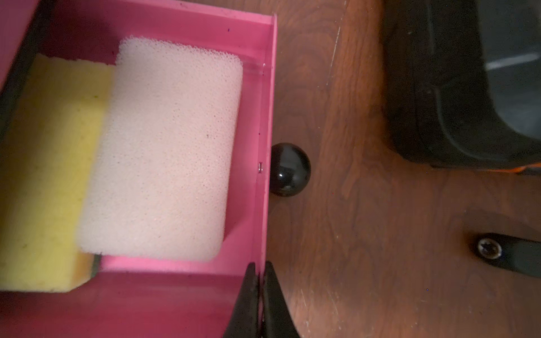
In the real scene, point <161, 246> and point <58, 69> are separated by 11.5 cm, point to point.
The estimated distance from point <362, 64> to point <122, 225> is 20.4 cm.
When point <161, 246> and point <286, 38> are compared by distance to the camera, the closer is point <161, 246>.
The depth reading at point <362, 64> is 16.2 cm.
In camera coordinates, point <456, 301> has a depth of 13.8 cm.
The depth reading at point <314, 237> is 13.7 cm.
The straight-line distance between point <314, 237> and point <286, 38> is 15.2 cm.
